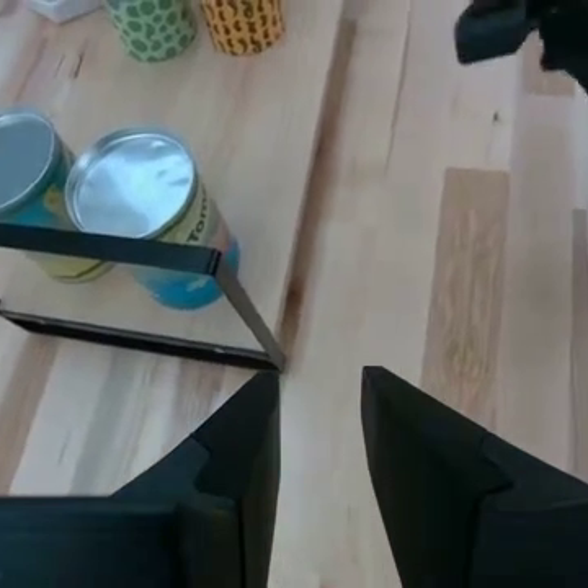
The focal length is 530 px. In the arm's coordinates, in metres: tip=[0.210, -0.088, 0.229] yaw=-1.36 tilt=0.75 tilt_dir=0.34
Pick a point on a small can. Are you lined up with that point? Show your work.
Small can: at (136, 193)
Going straight down, the gripper lands at: (334, 476)
Offset right in the picture ≈ -0.090 m
Offset up in the picture ≈ 0.127 m
Picture right, in the arm's axes = (cos(yaw), sin(yaw)) = (cos(-1.36), sin(-1.36)) = (0.209, -0.978)
Picture up, in the arm's axes = (-sin(yaw), cos(yaw)) = (0.978, 0.209)
Move = offset right * picture right + offset up * picture up = -0.090 * (0.209, -0.978) + 0.127 * (0.978, 0.209) = (0.105, 0.115) m
Goal = tip + move = (0.210, -0.088) + (0.105, 0.115) = (0.315, 0.027) m
Distance to move = sqrt(0.105^2 + 0.115^2) = 0.156 m
Lined up (within 0.02 m)? 0.156 >= 0.02, so no
